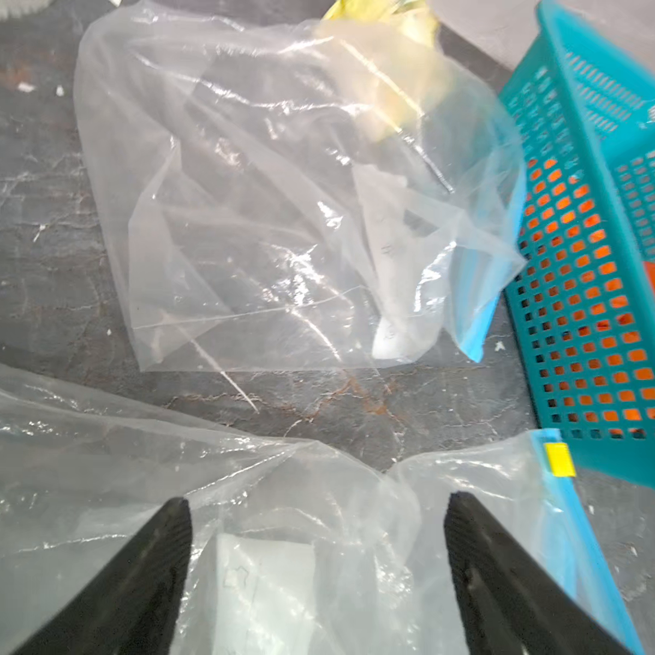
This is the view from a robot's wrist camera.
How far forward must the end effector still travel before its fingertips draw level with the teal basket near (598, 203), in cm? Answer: Estimated 18.7 cm.
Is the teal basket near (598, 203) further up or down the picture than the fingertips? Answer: The teal basket near (598, 203) is further up in the picture.
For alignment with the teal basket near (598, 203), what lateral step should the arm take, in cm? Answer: 18.7 cm right, more or less.
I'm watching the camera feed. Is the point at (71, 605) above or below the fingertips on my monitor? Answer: In the camera image, the point at (71, 605) is below the fingertips.
